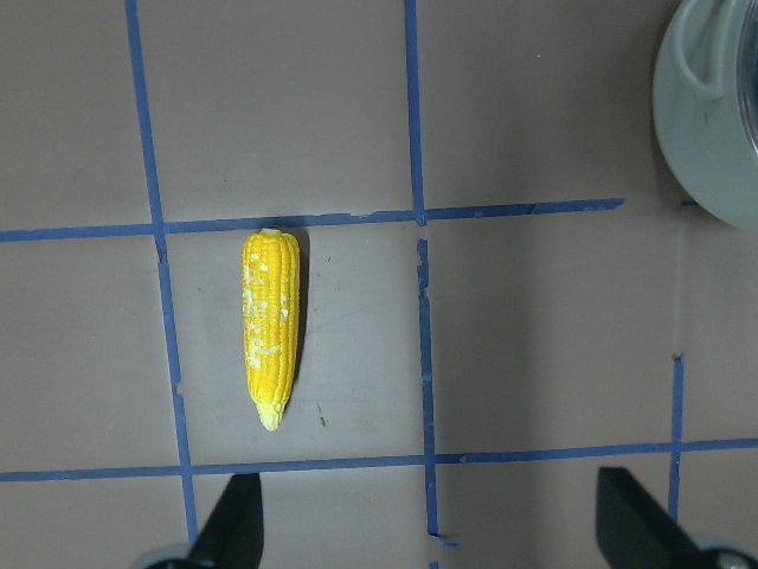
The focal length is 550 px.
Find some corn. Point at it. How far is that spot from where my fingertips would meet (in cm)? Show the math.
Where the fingertips would meet: at (424, 483), depth ≈ 16.0 cm
Corn: at (269, 251), depth ≈ 45.8 cm
Forward = object depth - fingertip depth = 45.8 - 16.0 = 29.8 cm
Right of the fingertips ≈ -10.6 cm
Down from the fingertips ≈ -8.6 cm
Straight-line distance = √(forward² + right² + down²) = √(29.8² + (-10.6)² + (-8.6)²) = 32.8 cm
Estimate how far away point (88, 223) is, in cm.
49.6
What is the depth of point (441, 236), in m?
0.50
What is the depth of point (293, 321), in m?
0.48
